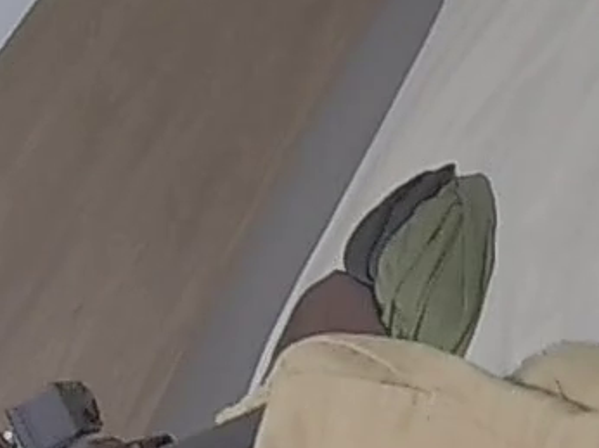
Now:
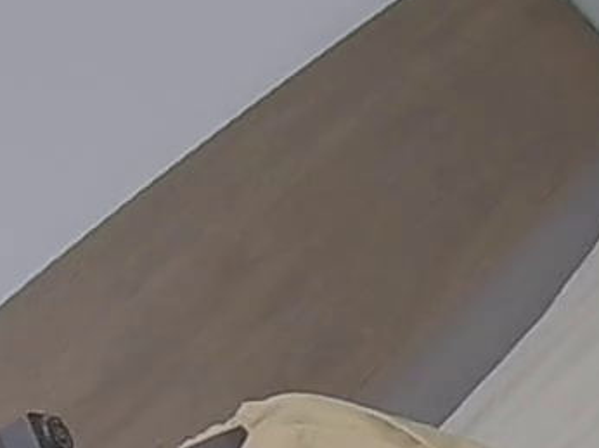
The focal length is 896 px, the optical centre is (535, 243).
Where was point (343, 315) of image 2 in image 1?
[217, 130]
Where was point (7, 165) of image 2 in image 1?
out of view
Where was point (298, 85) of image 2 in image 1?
out of view
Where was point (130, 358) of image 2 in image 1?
[23, 233]
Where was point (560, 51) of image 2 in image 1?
out of view
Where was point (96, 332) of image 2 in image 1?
out of view
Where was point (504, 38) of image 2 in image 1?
out of view
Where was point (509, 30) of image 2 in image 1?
out of view
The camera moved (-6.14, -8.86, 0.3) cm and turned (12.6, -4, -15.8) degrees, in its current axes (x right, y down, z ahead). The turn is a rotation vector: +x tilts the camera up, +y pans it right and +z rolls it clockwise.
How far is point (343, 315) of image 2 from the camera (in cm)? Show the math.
Match in image 1: (217, 130)
Lens distortion: too large to triangulate
Depth by eye: about 116.9 cm
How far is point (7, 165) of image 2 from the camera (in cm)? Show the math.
Match in image 1: out of view, so can't triangulate
Depth by eye: about 106.8 cm
